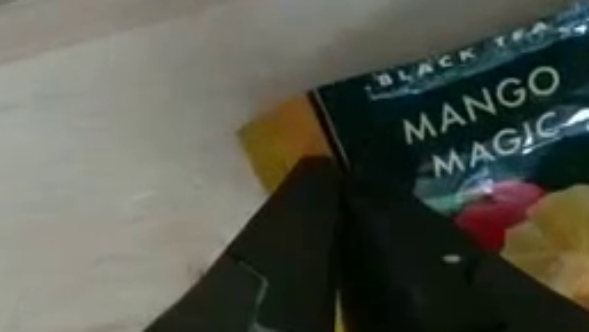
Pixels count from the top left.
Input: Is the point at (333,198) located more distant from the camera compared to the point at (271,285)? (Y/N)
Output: Y.
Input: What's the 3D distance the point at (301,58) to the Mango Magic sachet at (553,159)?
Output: 3.7 centimeters.
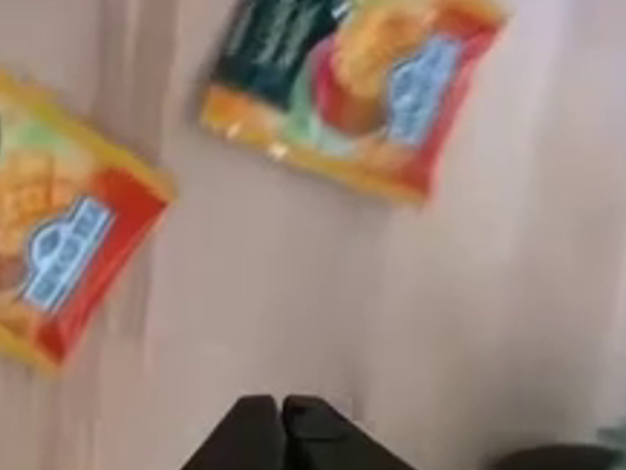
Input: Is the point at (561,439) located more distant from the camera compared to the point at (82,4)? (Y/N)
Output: Y.
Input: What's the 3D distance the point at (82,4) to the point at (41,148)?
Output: 3.9 centimeters.
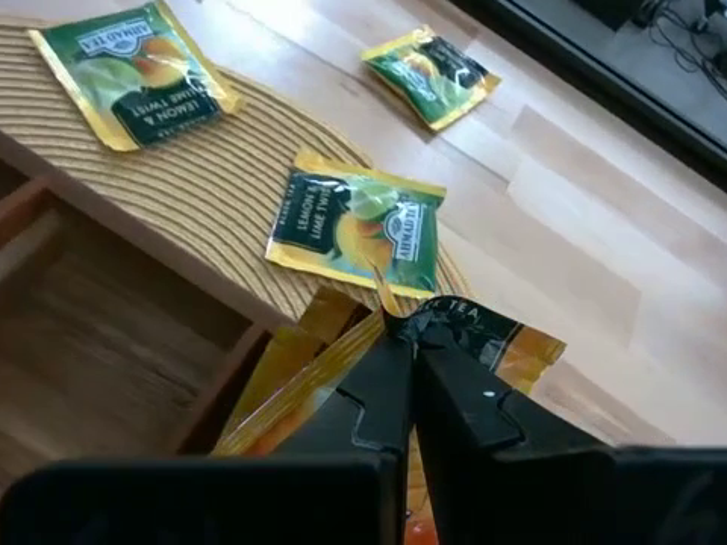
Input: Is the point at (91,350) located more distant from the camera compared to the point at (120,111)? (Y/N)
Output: N.
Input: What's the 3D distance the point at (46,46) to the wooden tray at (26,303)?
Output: 12.7 centimeters.
